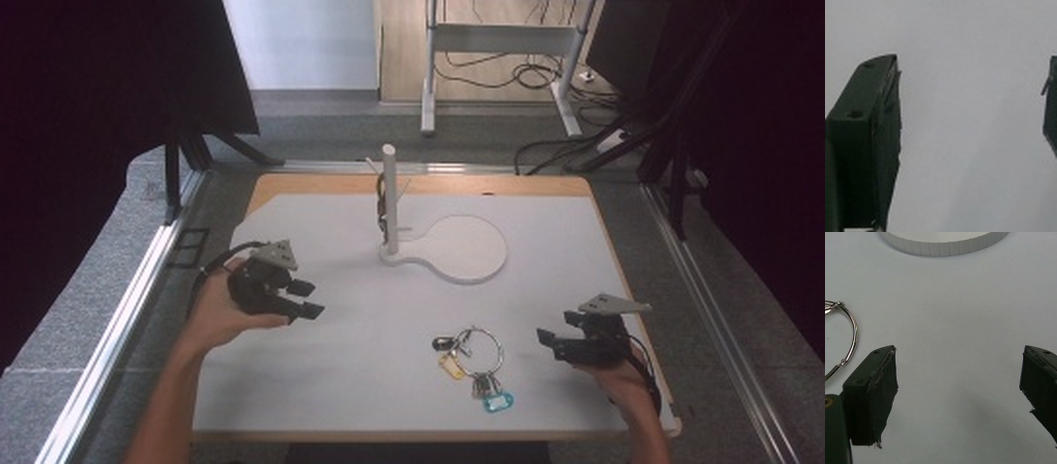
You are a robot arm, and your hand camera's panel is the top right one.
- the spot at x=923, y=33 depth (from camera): 9.1 in.
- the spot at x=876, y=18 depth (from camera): 9.1 in.
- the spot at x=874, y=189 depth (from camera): 3.3 in.
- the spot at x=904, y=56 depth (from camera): 8.9 in.
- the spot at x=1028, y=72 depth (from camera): 9.0 in.
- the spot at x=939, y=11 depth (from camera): 9.3 in.
